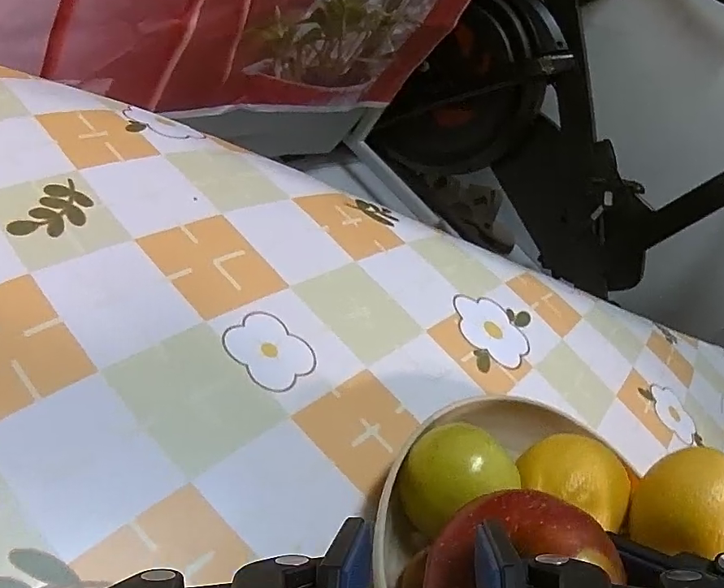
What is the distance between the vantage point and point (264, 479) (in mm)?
219

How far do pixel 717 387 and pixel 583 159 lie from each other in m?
0.771

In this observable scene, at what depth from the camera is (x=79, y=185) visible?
0.275 m

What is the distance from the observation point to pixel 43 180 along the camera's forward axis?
0.870ft

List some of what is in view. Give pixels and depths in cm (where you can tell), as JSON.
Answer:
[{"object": "cream bowl", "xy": [386, 557]}, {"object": "green apple", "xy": [453, 472], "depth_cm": 20.9}, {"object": "exercise bike", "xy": [563, 167], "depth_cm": 122.0}, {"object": "red apple", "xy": [539, 525], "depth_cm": 14.9}]

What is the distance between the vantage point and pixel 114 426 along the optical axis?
0.665ft

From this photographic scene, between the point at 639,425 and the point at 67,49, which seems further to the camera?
the point at 67,49

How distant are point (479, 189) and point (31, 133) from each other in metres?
1.239

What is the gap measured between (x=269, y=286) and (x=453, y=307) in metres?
0.122

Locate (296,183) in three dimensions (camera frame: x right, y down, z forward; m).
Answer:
(-0.041, -0.069, 0.374)

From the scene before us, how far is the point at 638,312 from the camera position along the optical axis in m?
1.479

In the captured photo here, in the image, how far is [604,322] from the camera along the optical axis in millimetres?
466

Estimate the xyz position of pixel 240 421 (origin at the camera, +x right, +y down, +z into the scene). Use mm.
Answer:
(-48, 49, 232)

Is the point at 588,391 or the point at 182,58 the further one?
the point at 182,58

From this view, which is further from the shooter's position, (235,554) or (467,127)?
(467,127)

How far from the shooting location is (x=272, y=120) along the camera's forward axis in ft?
3.544

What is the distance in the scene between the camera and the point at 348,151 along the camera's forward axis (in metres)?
1.453

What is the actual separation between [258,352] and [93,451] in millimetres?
90
